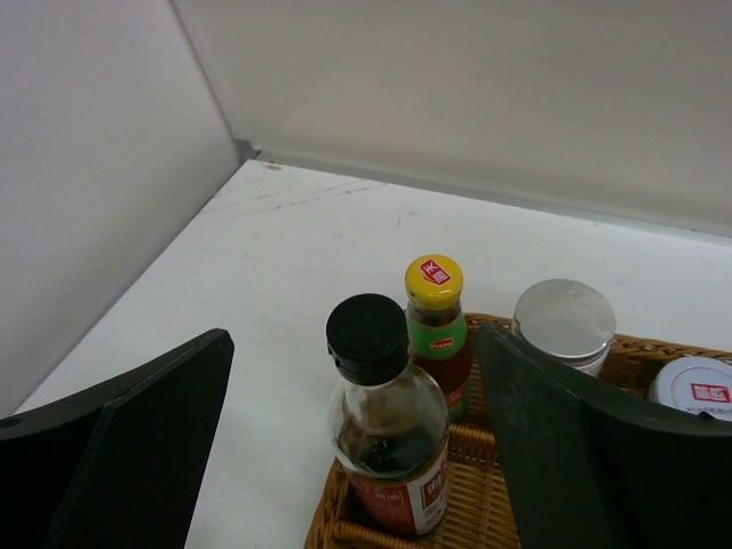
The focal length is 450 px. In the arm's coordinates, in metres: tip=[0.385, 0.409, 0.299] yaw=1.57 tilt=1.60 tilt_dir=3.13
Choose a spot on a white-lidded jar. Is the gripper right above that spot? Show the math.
White-lidded jar: at (698, 387)
Going straight down, the gripper lands at: (365, 370)
Error right in the picture: about 0.188 m
Error up in the picture: about 0.049 m, ignoring height (the point only appears below the landing spot because of the viewpoint)
Picture right, in the arm's axes = (cos(yaw), sin(yaw)) = (cos(1.57), sin(1.57)) = (0.001, 1.000)
Picture up, in the arm's axes = (-sin(yaw), cos(yaw)) = (-1.000, 0.001)
Move = error right * picture right + error up * picture up = 0.188 * (0.001, 1.000) + 0.049 * (-1.000, 0.001) = (-0.049, 0.188) m
Goal = tip + move = (0.385, 0.409) + (-0.049, 0.188) = (0.336, 0.597) m
Length of the move = sqrt((-0.049)^2 + 0.188^2) = 0.194 m
Lined up (within 0.02 m)? 0.194 >= 0.02, so no
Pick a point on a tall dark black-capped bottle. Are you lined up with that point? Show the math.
Tall dark black-capped bottle: at (383, 423)
Going straight down, the gripper lands at: (365, 370)
Error right in the picture: about -0.001 m
Error up in the picture: about 0.002 m
Picture right, in the arm's axes = (cos(yaw), sin(yaw)) = (cos(1.57), sin(1.57)) = (0.001, 1.000)
Picture up, in the arm's axes = (-sin(yaw), cos(yaw)) = (-1.000, 0.001)
Move = error right * picture right + error up * picture up = -0.001 * (0.001, 1.000) + 0.002 * (-1.000, 0.001) = (-0.002, -0.001) m
Goal = tip + move = (0.385, 0.409) + (-0.002, -0.001) = (0.383, 0.408) m
Length of the move = sqrt((-0.002)^2 + (-0.001)^2) = 0.002 m
Lined up (within 0.02 m)? 0.002 < 0.02, so yes
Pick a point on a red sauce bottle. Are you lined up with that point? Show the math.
Red sauce bottle: at (437, 331)
Going straight down, the gripper lands at: (365, 370)
Error right in the picture: about 0.029 m
Error up in the picture: about 0.072 m
Picture right, in the arm's axes = (cos(yaw), sin(yaw)) = (cos(1.57), sin(1.57)) = (0.001, 1.000)
Picture up, in the arm's axes = (-sin(yaw), cos(yaw)) = (-1.000, 0.001)
Move = error right * picture right + error up * picture up = 0.029 * (0.001, 1.000) + 0.072 * (-1.000, 0.001) = (-0.072, 0.029) m
Goal = tip + move = (0.385, 0.409) + (-0.072, 0.029) = (0.313, 0.438) m
Length of the move = sqrt((-0.072)^2 + 0.029^2) = 0.078 m
Lined up (within 0.02 m)? 0.078 >= 0.02, so no
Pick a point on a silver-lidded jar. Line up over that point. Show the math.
Silver-lidded jar: at (564, 324)
Going straight down, the gripper lands at: (365, 370)
Error right in the picture: about 0.104 m
Error up in the picture: about 0.071 m
Picture right, in the arm's axes = (cos(yaw), sin(yaw)) = (cos(1.57), sin(1.57)) = (0.001, 1.000)
Picture up, in the arm's axes = (-sin(yaw), cos(yaw)) = (-1.000, 0.001)
Move = error right * picture right + error up * picture up = 0.104 * (0.001, 1.000) + 0.071 * (-1.000, 0.001) = (-0.071, 0.104) m
Goal = tip + move = (0.385, 0.409) + (-0.071, 0.104) = (0.314, 0.513) m
Length of the move = sqrt((-0.071)^2 + 0.104^2) = 0.126 m
Lined up to begin with (within 0.02 m)? 0.126 >= 0.02, so no
